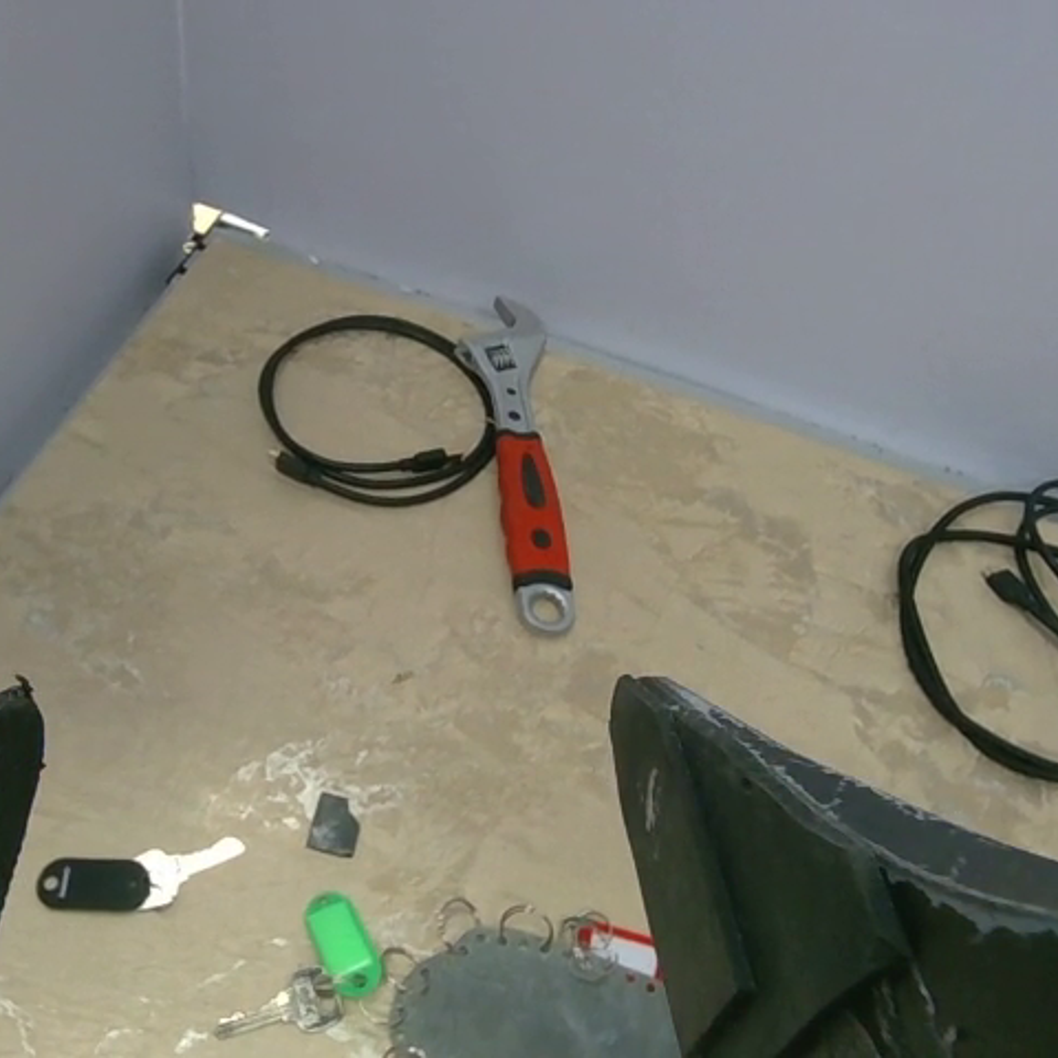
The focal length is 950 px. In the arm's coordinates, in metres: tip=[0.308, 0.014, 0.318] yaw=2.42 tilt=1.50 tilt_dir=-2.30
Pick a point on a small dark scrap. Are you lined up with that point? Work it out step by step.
Small dark scrap: pixel (333, 825)
Where the gripper would land if it went straight down: (289, 1044)
Offset right in the image: about 0.015 m
Offset up in the image: about 0.092 m
Image right, in the arm's axes = (cos(yaw), sin(yaw)) = (cos(2.42), sin(2.42)) = (-0.751, 0.661)
Image up, in the arm's axes = (-sin(yaw), cos(yaw)) = (-0.661, -0.751)
Move = offset right * image right + offset up * image up = 0.015 * (-0.751, 0.661) + 0.092 * (-0.661, -0.751) = (-0.072, -0.059) m
New position = tip + move = (0.308, 0.014) + (-0.072, -0.059) = (0.236, -0.045) m
Length of the move = sqrt((-0.072)^2 + (-0.059)^2) = 0.093 m
Lined up (within 0.02 m)? 0.093 >= 0.02, so no
